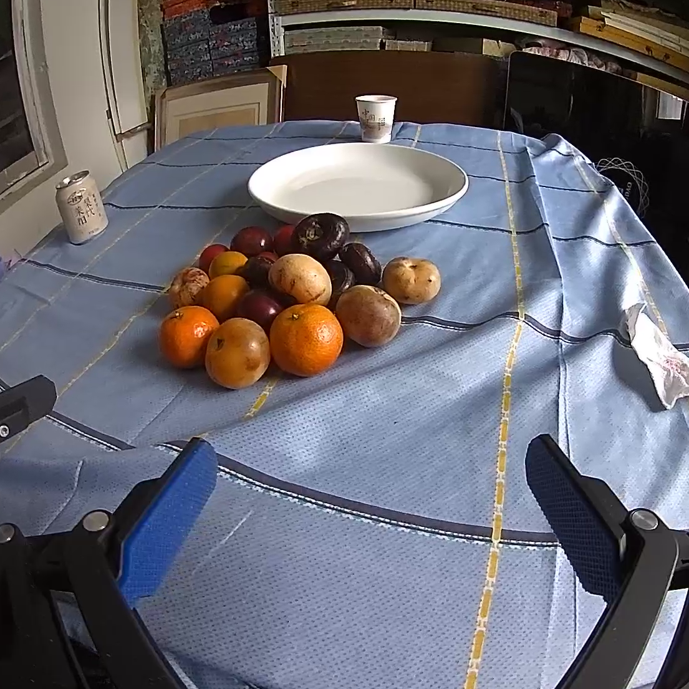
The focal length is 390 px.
Vertical direction of the white paper cup from the orange-brown fruit near [307, 335] in the frame: up
toward the white paper cup, the camera-relative depth direction for the orange-brown fruit near [307, 335]: farther
Judged by distance to the camera, the blue checked cloth near [372, 557] versus the orange-brown fruit near [307, 335] is closer.
Toward the blue checked cloth near [372, 557], the white paper cup must move in the image in this vertical direction: down.
